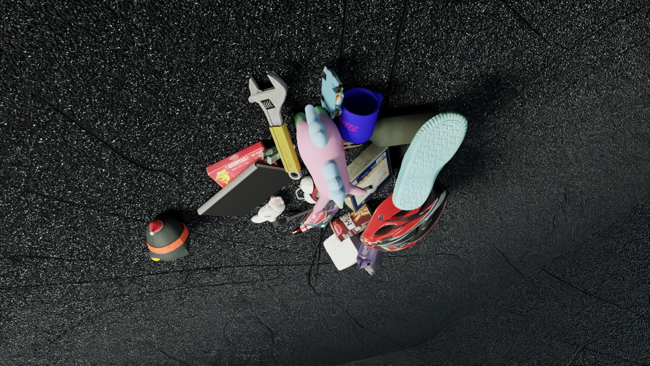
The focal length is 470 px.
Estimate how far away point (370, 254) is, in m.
1.37
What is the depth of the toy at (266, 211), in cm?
119.0
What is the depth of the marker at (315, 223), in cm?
134.1
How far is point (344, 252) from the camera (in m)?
1.42
